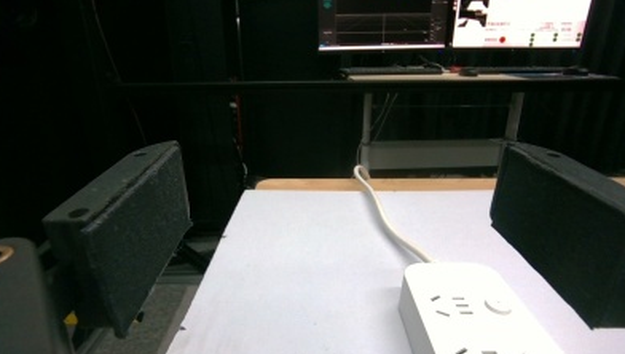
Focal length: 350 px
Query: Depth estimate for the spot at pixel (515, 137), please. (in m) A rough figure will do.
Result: roughly 1.83 m
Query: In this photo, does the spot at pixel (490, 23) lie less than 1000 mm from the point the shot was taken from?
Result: no
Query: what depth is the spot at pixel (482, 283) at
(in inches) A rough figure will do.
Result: roughly 9 in
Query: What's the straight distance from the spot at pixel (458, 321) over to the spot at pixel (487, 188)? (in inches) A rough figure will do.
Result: roughly 14 in
